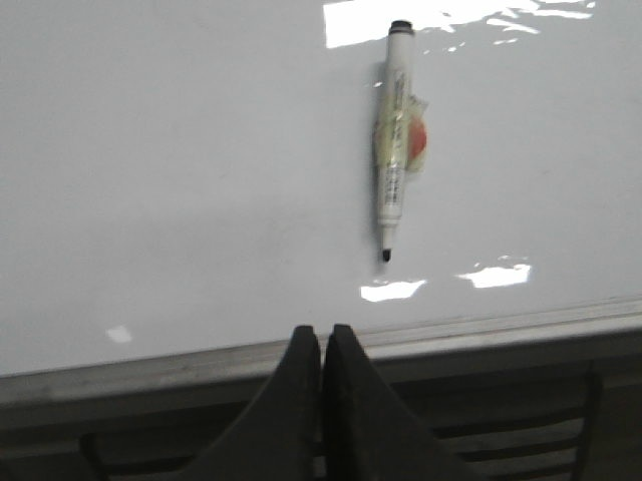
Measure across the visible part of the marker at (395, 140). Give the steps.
True size ≈ 1.9 cm
Endpoints: (375, 140), (407, 141)
Size in the image = √((407 - 375)² + (141 - 140)²) = 32 px
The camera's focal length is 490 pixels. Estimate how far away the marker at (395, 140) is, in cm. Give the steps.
Depth = focal length · true size / size in the image = 490 · 1.9 / 32 = 29.1 cm
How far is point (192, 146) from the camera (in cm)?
30.2
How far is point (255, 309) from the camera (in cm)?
29.3
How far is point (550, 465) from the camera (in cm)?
43.7
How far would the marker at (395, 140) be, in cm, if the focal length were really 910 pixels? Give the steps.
Depth = focal length · true size / size in the image = 910 · 1.9 / 32 = 54.0 cm
